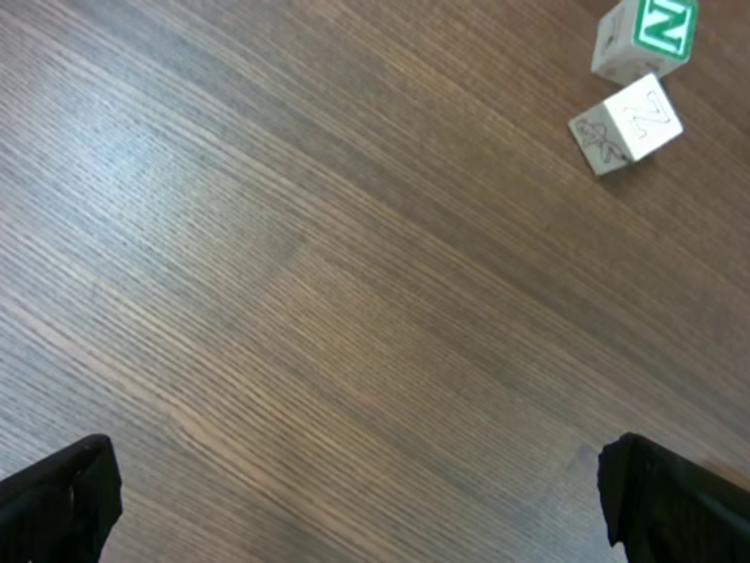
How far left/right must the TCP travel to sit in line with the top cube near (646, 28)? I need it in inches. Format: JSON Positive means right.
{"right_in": 5}
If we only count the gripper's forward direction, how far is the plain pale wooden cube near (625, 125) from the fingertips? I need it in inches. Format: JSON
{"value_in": 6}
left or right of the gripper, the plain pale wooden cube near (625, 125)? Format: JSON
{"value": "right"}
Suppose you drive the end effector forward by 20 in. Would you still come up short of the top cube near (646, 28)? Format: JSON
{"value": false}
